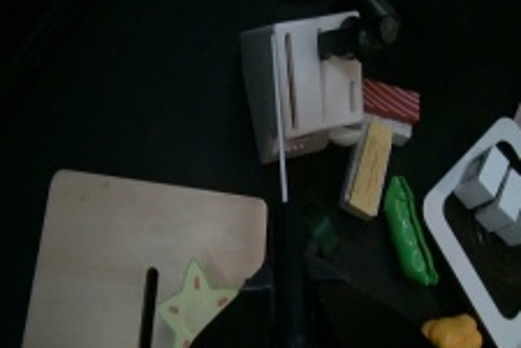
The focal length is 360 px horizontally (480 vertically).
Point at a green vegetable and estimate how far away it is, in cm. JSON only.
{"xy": [404, 230], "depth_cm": 34.9}
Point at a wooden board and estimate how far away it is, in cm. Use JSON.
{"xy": [123, 265], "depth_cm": 22.9}
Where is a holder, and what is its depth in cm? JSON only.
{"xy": [306, 75], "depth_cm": 26.4}
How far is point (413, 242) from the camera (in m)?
0.347
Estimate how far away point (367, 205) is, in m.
0.340
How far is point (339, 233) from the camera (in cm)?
36.0
